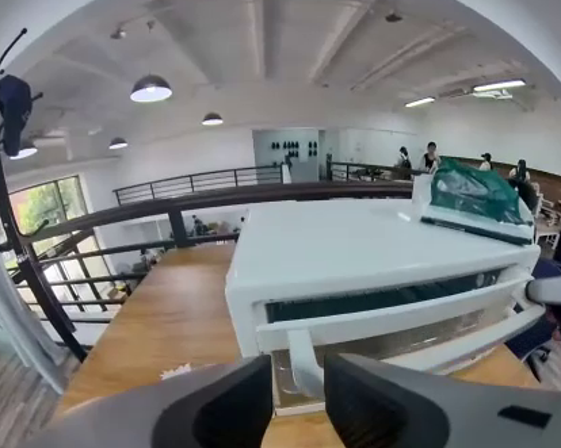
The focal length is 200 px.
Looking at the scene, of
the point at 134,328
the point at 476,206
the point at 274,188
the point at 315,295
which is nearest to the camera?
the point at 315,295

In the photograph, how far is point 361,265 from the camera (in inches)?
6.06

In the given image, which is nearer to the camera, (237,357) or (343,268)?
(343,268)

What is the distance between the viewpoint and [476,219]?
188 mm

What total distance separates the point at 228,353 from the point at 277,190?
0.738m

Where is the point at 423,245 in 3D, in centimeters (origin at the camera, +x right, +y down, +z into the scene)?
(14.5, 1.8, 17.9)

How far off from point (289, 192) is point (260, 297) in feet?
2.730

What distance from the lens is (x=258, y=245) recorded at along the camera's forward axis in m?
0.199

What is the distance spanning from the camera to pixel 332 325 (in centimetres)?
13.1

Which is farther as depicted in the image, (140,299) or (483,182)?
(140,299)

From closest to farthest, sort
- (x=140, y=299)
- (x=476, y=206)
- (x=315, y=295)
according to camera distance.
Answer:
(x=315, y=295) → (x=476, y=206) → (x=140, y=299)

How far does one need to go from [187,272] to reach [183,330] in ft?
0.987

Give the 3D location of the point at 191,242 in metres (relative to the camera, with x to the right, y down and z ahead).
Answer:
(-0.447, 0.087, 0.993)

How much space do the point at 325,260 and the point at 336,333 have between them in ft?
0.196

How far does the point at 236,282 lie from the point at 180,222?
95.5cm

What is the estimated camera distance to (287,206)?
0.334 metres

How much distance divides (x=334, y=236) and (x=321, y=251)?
0.122ft

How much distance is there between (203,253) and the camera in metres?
0.845

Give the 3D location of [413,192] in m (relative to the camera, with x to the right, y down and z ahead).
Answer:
(0.195, -0.051, 0.267)

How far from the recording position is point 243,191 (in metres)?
0.971

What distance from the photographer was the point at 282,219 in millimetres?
270

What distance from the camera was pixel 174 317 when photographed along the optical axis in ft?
1.553

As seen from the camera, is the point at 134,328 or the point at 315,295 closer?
the point at 315,295
